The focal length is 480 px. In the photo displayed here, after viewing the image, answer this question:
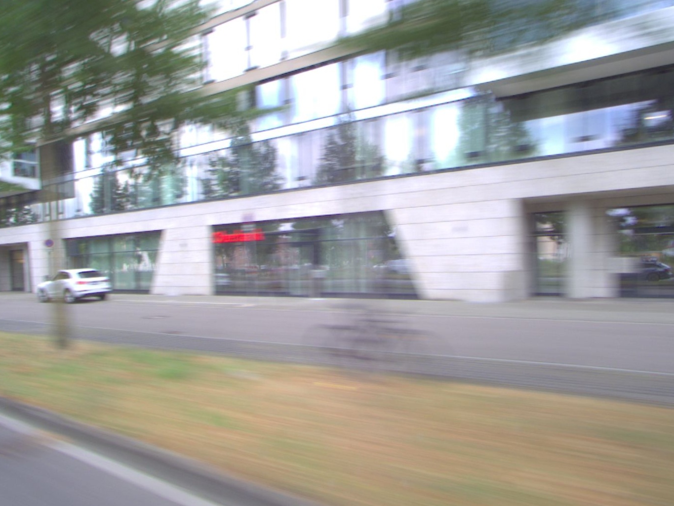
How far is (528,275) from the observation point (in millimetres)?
18569

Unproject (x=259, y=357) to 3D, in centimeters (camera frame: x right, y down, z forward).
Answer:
(-124, 161, 771)

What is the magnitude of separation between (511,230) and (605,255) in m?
3.57

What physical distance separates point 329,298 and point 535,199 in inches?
361

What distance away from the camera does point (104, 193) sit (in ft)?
99.7

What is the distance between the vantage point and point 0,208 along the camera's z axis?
125ft

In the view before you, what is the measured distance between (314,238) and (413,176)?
7118mm

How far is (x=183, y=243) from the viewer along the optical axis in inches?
1027

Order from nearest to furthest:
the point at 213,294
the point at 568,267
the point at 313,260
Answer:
the point at 568,267
the point at 313,260
the point at 213,294

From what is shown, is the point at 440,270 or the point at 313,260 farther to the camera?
the point at 313,260

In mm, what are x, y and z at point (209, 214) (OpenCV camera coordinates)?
(-6553, -1893, 25035)

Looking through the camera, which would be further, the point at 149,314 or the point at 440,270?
the point at 440,270

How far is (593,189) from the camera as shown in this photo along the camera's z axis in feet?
51.0

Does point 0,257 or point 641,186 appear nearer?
point 641,186

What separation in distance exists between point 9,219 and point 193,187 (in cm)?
2099

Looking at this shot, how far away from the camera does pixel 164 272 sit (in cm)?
2694

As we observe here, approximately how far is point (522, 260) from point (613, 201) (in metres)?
3.62

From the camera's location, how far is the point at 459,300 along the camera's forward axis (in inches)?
701

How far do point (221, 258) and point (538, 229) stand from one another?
15291 mm

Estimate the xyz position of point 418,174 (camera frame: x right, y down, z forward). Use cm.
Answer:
(318, -291, 1901)

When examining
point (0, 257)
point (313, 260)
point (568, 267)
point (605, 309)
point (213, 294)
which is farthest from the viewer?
point (0, 257)

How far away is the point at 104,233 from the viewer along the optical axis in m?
30.1

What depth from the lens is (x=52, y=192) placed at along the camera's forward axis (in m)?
8.39
